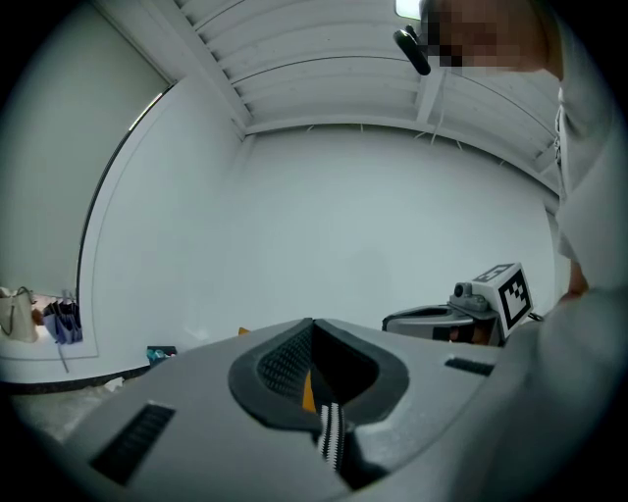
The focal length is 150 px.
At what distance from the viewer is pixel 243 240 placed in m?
1.276

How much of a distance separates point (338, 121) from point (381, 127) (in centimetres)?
48.3

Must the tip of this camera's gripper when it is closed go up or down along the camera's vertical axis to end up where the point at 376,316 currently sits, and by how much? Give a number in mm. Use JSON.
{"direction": "down", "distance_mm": 405}

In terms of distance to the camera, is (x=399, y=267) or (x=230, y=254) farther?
(x=230, y=254)

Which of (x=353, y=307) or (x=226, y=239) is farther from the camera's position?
(x=226, y=239)

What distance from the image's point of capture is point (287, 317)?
1.044 metres

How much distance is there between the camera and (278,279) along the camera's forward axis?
1.130 meters

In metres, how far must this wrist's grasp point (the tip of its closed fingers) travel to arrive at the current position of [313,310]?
0.991

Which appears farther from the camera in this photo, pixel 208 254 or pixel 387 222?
pixel 208 254

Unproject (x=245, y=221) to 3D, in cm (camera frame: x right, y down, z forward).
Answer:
(-65.8, -27.7, 132.3)

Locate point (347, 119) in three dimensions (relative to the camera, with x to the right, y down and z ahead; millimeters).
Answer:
(347, -1373, 1224)

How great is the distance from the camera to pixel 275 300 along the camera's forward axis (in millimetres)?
1095

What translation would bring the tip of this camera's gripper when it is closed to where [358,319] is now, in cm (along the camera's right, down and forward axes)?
(29.7, 42.7, 83.6)

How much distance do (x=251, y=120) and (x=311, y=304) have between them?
90.96 inches

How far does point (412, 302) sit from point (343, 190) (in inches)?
40.25

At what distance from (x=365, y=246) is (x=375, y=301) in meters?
0.401

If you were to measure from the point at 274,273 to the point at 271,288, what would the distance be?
0.127m

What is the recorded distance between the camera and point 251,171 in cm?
146.6

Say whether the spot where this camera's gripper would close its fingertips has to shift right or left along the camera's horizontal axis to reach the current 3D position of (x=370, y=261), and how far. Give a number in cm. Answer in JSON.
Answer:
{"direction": "right", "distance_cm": 39.5}

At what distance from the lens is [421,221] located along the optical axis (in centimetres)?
100.1

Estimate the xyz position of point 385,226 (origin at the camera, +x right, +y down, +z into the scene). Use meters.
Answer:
(0.537, -0.176, 1.056)

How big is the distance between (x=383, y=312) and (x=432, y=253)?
22.56 inches

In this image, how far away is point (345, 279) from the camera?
40.65 inches

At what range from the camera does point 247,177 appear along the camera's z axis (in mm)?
1456

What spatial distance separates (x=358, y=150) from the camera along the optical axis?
1256 mm
